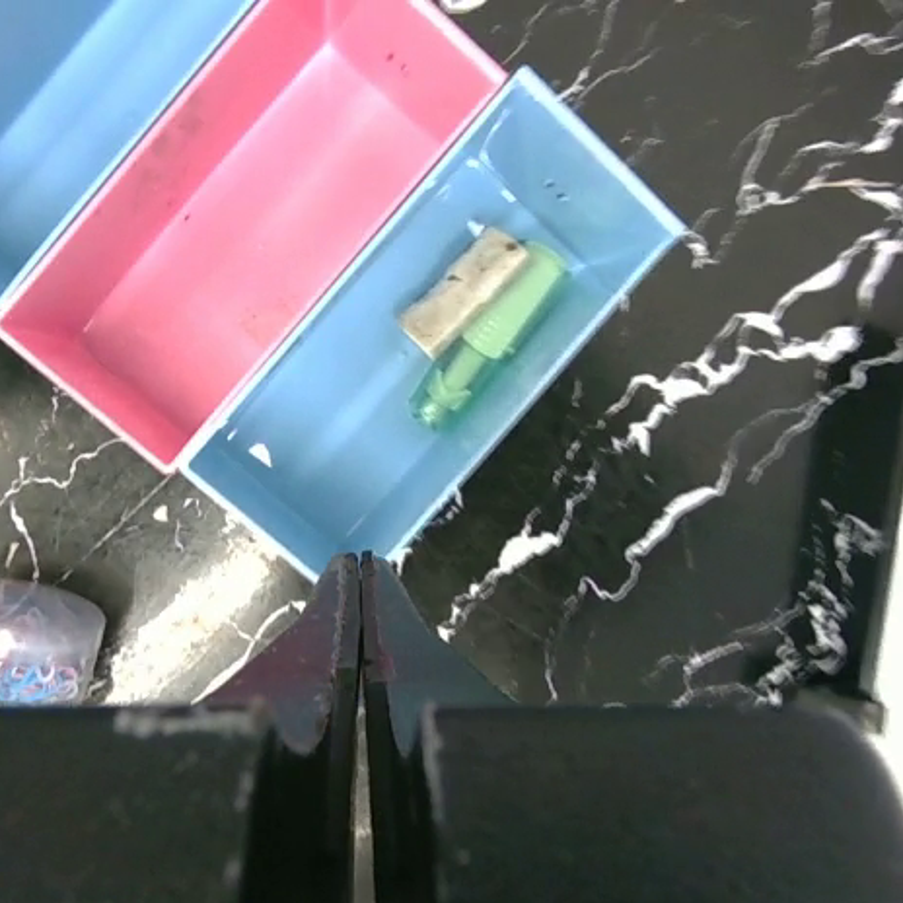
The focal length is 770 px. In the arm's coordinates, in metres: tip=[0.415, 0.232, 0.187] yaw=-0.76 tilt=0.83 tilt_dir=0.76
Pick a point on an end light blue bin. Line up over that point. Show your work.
End light blue bin: pixel (355, 477)
Going straight down, the gripper lands at: (341, 505)
Offset right in the picture ≈ 0.005 m
Offset up in the picture ≈ 0.012 m
Picture right, in the arm's axes = (cos(yaw), sin(yaw)) = (cos(-0.76), sin(-0.76)) = (0.725, -0.689)
Picture up, in the arm's axes = (-sin(yaw), cos(yaw)) = (0.689, 0.725)
Move = offset right × picture right + offset up × picture up = 0.005 × (0.725, -0.689) + 0.012 × (0.689, 0.725) = (0.012, 0.005) m
Target = tip + move = (0.415, 0.232) + (0.012, 0.005) = (0.427, 0.237) m
Length of the move = √(0.012² + 0.005²) = 0.013 m
Lined up before the move (within 0.02 m)? 0.013 < 0.02, so yes
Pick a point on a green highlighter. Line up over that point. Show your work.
Green highlighter: pixel (506, 320)
Going straight down, the gripper lands at: (341, 505)
Offset right in the picture ≈ 0.065 m
Offset up in the picture ≈ 0.074 m
Picture right, in the arm's axes = (cos(yaw), sin(yaw)) = (cos(-0.76), sin(-0.76)) = (0.725, -0.689)
Picture up, in the arm's axes = (-sin(yaw), cos(yaw)) = (0.689, 0.725)
Move = offset right × picture right + offset up × picture up = 0.065 × (0.725, -0.689) + 0.074 × (0.689, 0.725) = (0.098, 0.009) m
Target = tip + move = (0.415, 0.232) + (0.098, 0.009) = (0.513, 0.241) m
Length of the move = √(0.098² + 0.009²) = 0.098 m
Lined up before the move (within 0.02 m)? 0.098 ≥ 0.02, so no
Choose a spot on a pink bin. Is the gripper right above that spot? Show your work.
Pink bin: pixel (316, 117)
Going straight down, the gripper lands at: (341, 505)
Offset right in the picture ≈ -0.010 m
Offset up in the picture ≈ 0.157 m
Picture right, in the arm's axes = (cos(yaw), sin(yaw)) = (cos(-0.76), sin(-0.76)) = (0.725, -0.689)
Picture up, in the arm's axes = (-sin(yaw), cos(yaw)) = (0.689, 0.725)
Move = offset right × picture right + offset up × picture up = -0.010 × (0.725, -0.689) + 0.157 × (0.689, 0.725) = (0.101, 0.121) m
Target = tip + move = (0.415, 0.232) + (0.101, 0.121) = (0.516, 0.353) m
Length of the move = √(0.101² + 0.121²) = 0.158 m
Lined up (within 0.02 m)? 0.158 ≥ 0.02, so no
